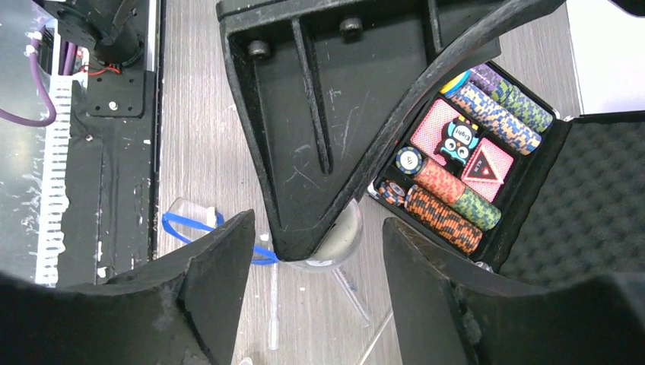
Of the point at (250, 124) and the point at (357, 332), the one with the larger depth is the point at (357, 332).
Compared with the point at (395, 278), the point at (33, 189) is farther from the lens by 28.9 centimeters.
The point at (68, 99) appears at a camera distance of 43.5 centimeters.
